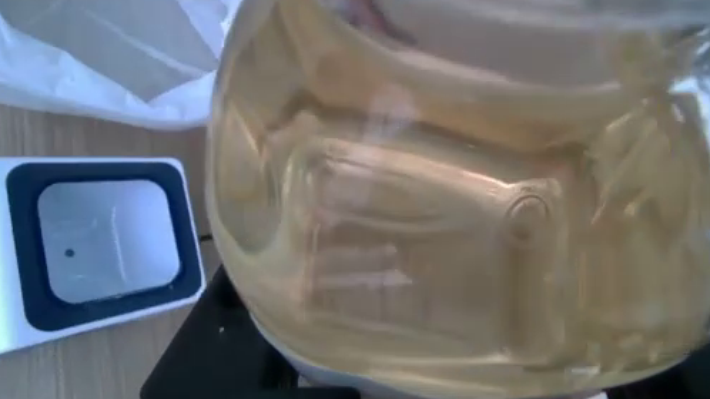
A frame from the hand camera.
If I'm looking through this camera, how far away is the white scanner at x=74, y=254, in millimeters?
around 254 mm
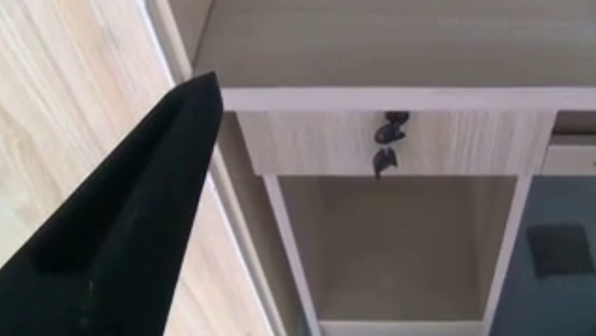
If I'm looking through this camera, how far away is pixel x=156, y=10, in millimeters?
around 479 mm
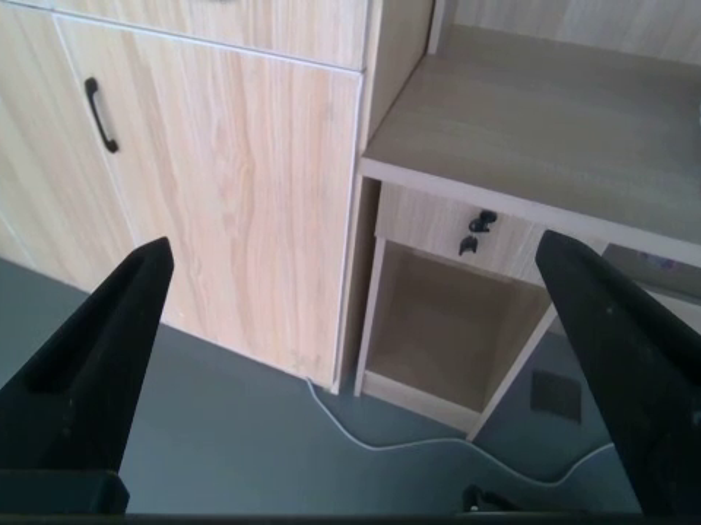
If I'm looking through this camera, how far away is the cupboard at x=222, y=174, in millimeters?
around 721 mm
